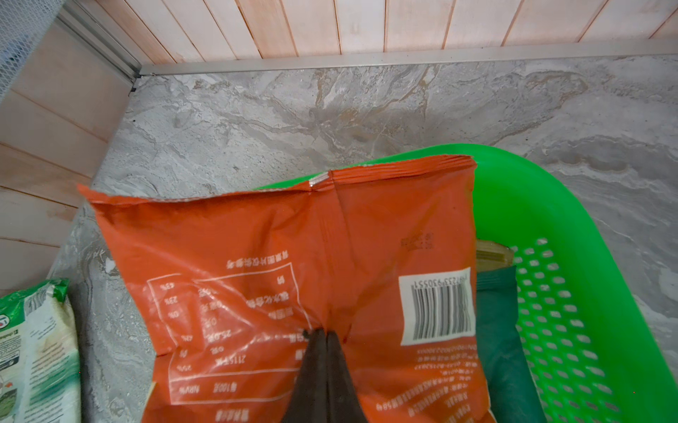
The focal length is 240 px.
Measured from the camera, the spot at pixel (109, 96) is 42.1 cm away.
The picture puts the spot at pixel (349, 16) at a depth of 31.8 cm.
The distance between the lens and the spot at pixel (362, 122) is 29.5 cm.
